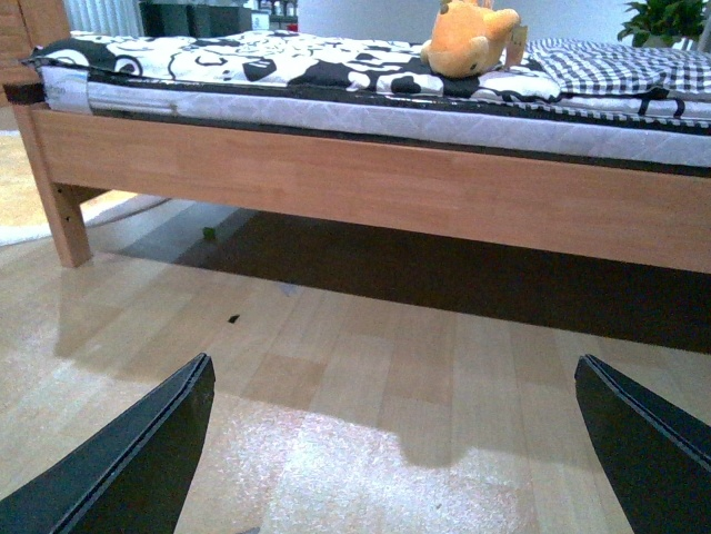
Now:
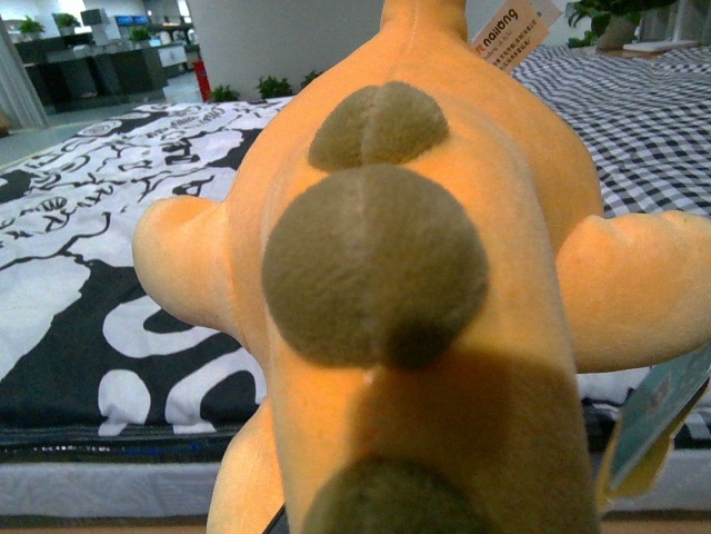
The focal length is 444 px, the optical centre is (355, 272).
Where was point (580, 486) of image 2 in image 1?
on the gripper
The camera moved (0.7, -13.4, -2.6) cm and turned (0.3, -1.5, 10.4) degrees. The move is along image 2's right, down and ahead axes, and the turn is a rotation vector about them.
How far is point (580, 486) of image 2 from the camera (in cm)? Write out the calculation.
In image 1: it moves with the camera, so can't triangulate
Depth by eye: about 6.4 cm
